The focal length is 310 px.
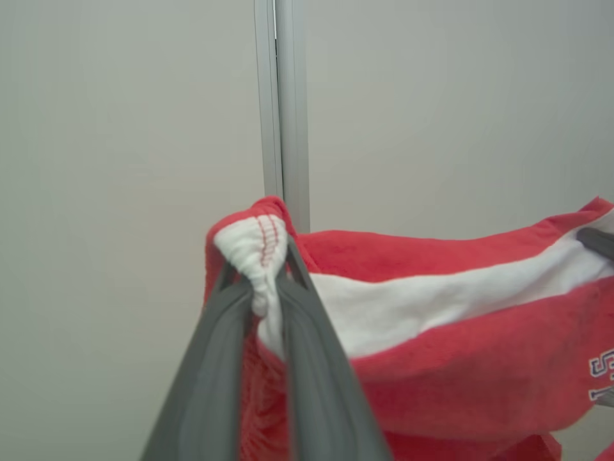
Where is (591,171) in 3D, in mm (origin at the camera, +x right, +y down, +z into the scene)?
(663, -138, 784)

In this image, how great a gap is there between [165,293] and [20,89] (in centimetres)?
26.6

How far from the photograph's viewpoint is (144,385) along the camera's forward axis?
1.228 feet

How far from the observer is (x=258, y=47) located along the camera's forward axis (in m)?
0.387

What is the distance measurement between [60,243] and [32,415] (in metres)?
0.203

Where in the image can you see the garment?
[469, 358]

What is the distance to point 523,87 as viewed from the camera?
0.640 meters

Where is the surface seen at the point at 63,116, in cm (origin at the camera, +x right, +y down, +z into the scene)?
(-25.4, -12.0, 29.3)

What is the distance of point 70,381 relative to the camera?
0.332m

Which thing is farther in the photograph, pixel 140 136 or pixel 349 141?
pixel 349 141

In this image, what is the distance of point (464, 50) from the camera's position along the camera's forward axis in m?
0.553

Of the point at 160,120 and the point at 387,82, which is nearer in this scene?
the point at 160,120

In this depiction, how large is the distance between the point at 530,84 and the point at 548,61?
0.226 ft

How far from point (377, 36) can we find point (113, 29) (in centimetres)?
35.7

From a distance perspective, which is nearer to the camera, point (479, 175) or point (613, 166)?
point (479, 175)

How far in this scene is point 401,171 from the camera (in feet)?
1.718

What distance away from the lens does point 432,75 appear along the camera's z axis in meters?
0.526

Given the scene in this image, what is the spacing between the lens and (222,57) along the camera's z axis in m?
0.365
